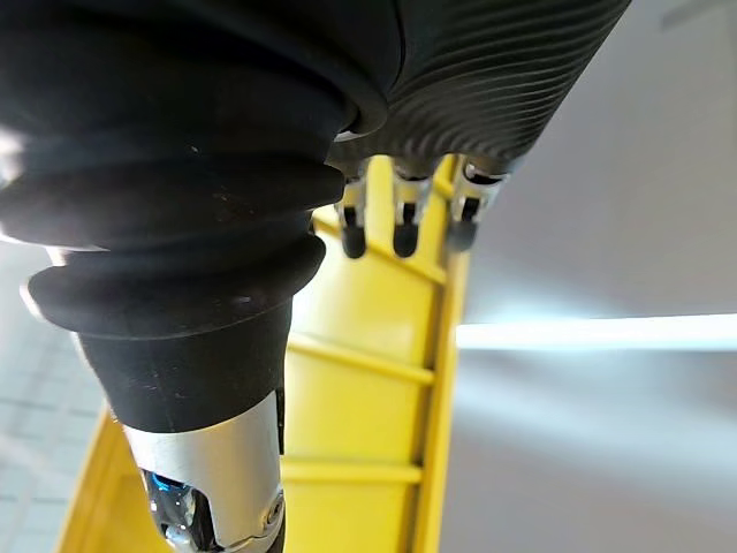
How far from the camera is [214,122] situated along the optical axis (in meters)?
0.047

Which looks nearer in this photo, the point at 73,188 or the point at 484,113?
the point at 73,188

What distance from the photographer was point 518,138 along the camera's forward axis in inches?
3.42

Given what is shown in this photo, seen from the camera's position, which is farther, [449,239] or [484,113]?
[449,239]

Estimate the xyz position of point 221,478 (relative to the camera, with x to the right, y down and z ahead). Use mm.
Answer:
(-32, 43, 79)

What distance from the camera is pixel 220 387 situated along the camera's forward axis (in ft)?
0.222

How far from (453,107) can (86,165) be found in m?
0.066

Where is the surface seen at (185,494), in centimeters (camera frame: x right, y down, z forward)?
(-3.9, 4.6, 7.8)

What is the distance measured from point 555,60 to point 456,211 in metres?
0.087

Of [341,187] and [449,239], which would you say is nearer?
[341,187]

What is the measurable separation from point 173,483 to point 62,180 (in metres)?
0.065

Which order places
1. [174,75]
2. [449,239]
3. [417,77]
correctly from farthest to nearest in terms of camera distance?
1. [449,239]
2. [417,77]
3. [174,75]

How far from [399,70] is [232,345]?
57mm

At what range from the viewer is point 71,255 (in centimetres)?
5.1

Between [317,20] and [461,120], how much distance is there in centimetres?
4.2

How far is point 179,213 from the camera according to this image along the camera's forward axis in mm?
47

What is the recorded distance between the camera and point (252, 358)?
69 millimetres

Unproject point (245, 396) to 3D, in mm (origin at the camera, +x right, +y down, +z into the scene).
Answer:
(-24, 22, 73)

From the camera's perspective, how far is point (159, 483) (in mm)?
76

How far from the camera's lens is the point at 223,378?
67 millimetres

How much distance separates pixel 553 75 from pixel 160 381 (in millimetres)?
93

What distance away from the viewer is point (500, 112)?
7.6 centimetres

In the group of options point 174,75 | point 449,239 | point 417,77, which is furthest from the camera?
point 449,239
